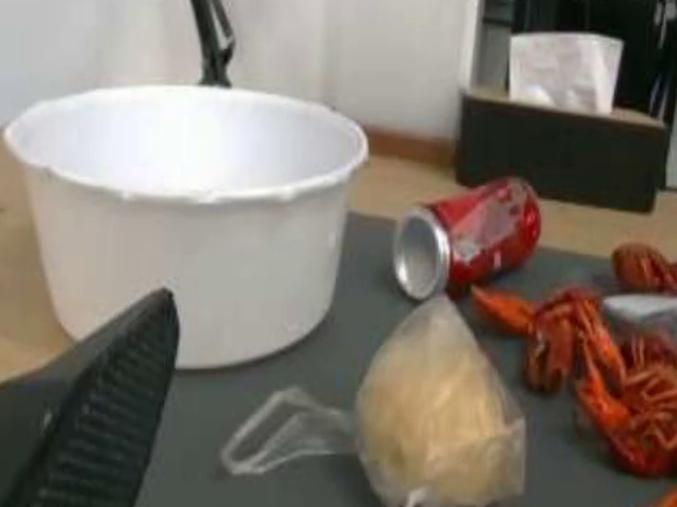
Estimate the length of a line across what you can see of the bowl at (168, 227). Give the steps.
Physical size ≈ 18.5 cm
Edge pixels: (36, 227), (343, 227)
Apparent size = 343 - 36 = 307 px
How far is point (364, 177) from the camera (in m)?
0.784
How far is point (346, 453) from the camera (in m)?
0.373
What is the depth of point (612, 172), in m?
0.781
